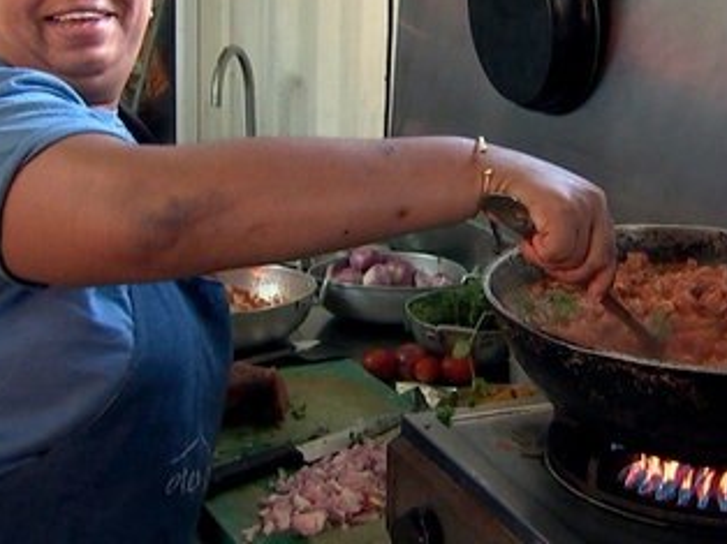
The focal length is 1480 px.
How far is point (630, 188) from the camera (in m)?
2.21
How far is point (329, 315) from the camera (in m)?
2.66
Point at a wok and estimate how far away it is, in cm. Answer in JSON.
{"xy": [702, 392], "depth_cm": 134.6}
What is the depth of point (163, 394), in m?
1.63
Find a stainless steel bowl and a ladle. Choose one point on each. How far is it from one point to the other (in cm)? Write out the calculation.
Stainless steel bowl: pixel (378, 297), depth ≈ 250.3 cm
Ladle: pixel (526, 230), depth ≈ 138.2 cm
Difference across the image ≈ 21.6 cm
Depth difference = 250.3 - 138.2 = 112.1 cm
Total distance = √(difference across the image² + depth difference²) = √(21.6² + 112.1²) = 114.2 cm
